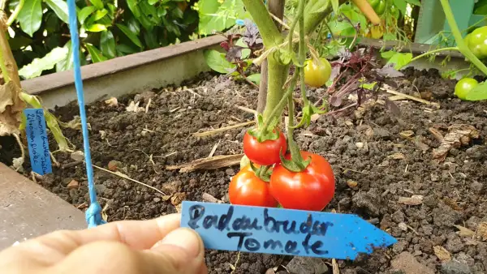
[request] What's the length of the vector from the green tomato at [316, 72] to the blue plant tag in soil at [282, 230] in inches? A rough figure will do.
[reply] 13 inches
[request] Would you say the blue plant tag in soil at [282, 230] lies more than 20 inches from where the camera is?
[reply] no
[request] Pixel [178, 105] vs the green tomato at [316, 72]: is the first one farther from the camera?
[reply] yes
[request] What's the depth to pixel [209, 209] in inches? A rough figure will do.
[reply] 17 inches
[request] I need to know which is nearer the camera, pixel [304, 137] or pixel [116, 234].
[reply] pixel [116, 234]
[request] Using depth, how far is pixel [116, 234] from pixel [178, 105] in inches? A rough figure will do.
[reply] 17 inches
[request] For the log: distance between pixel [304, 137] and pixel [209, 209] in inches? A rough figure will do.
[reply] 13 inches
